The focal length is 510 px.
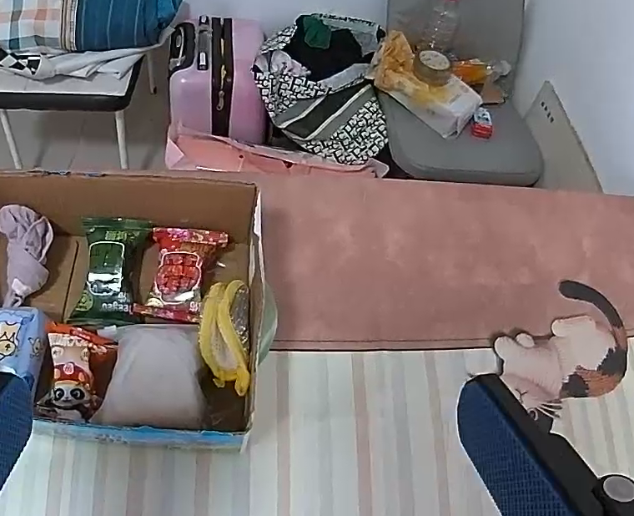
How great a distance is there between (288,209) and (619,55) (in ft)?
2.703

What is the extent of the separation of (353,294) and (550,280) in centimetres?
28.5

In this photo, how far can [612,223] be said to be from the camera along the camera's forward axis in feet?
2.404

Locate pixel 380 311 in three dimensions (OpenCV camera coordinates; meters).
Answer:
(0.074, 0.062, 0.587)

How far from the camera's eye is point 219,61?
1.109 meters

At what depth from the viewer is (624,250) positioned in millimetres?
707

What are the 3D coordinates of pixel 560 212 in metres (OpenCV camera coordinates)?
(0.373, -0.063, 0.722)

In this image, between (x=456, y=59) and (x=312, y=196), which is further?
(x=456, y=59)

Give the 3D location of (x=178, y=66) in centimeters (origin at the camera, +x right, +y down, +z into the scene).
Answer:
(-30.8, -43.8, 109.0)

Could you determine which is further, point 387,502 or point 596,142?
point 596,142

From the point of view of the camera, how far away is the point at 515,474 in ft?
0.289

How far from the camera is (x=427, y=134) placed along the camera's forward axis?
3.859ft

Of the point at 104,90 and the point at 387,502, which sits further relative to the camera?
the point at 104,90

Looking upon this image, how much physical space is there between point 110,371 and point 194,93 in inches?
31.92

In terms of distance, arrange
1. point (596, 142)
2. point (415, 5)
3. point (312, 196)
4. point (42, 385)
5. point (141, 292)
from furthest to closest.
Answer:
point (415, 5)
point (596, 142)
point (312, 196)
point (141, 292)
point (42, 385)

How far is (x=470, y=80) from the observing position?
123.6 cm

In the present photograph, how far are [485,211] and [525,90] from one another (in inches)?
31.38

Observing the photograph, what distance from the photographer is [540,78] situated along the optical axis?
122.4cm

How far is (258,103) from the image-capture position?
1.146 m

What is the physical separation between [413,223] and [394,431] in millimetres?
270

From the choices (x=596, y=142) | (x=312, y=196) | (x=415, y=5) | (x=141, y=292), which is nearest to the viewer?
(x=141, y=292)

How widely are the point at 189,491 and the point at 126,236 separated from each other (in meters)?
0.272

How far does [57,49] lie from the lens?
1060 mm
